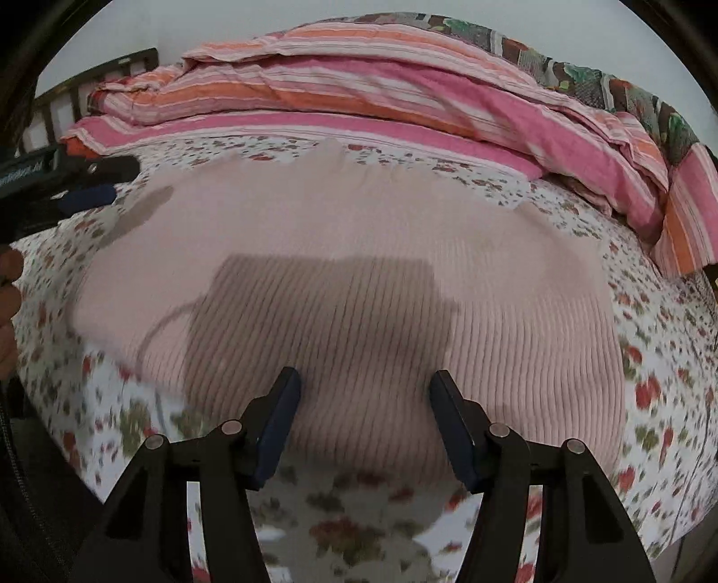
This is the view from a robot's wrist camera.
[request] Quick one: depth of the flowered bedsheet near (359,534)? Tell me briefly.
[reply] Close to 3.6 inches.
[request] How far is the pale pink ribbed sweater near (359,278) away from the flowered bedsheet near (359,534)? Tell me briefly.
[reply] ~5.1 inches
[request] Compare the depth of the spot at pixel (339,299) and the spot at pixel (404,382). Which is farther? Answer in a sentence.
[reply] It would be the spot at pixel (339,299).
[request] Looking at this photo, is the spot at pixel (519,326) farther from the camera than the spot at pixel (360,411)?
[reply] yes
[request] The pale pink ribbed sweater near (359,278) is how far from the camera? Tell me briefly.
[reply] Around 5.9 inches.
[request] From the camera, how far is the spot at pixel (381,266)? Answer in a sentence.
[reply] Its depth is about 6.2 inches.
